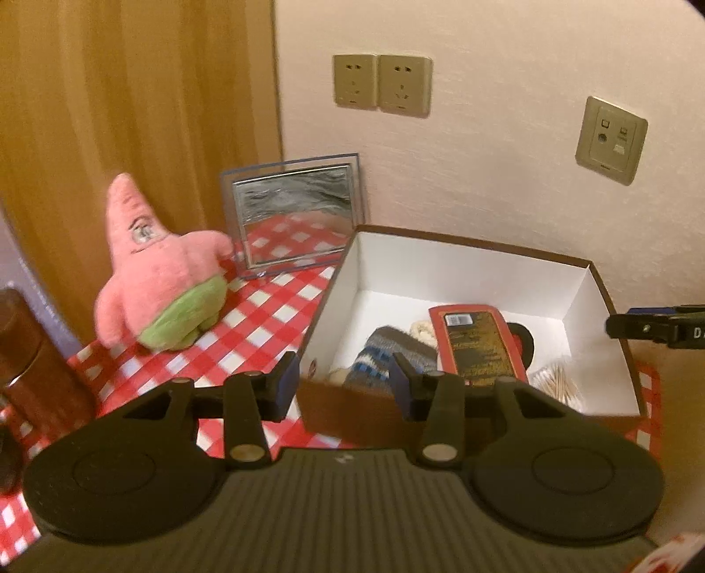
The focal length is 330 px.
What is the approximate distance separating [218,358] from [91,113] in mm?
383

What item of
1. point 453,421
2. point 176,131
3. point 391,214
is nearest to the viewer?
point 453,421

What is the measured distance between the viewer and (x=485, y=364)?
0.368 metres

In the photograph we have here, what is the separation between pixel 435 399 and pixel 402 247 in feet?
1.200

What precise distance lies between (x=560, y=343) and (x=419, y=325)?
219mm

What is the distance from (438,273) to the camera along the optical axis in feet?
1.458

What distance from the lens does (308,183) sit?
19.40 inches

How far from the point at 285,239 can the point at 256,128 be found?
0.752 feet

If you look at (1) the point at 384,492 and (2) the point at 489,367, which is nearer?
(1) the point at 384,492

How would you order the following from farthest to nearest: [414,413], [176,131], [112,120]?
1. [176,131]
2. [112,120]
3. [414,413]

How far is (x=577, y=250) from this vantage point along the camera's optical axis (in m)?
0.370

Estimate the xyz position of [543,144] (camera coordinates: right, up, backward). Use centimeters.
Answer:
(25.2, 17.0, -33.5)

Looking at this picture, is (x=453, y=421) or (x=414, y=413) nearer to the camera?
(x=453, y=421)

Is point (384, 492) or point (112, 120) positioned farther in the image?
point (112, 120)

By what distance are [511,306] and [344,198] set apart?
310 mm

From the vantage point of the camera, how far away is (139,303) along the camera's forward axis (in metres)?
0.344

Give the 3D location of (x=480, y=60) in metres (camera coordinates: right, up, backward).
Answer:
(0.173, 0.278, -0.324)

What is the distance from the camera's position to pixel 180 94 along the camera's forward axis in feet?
1.307

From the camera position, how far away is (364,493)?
4.9cm

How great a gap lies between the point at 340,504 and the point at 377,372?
298mm

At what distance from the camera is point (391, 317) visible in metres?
0.458

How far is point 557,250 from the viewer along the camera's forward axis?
0.392m

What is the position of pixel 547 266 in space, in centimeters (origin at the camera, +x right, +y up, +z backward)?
(27.4, 1.7, -38.5)
